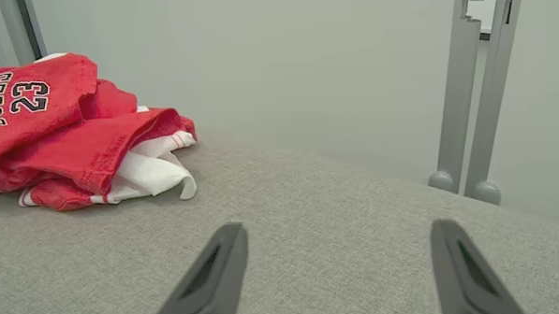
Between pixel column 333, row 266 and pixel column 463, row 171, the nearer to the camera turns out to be pixel column 333, row 266.
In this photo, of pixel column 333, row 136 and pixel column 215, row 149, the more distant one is pixel column 333, row 136.
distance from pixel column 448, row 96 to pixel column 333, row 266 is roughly 0.44 metres
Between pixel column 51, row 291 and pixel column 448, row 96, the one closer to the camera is pixel column 51, row 291.
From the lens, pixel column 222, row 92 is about 0.94 metres away.
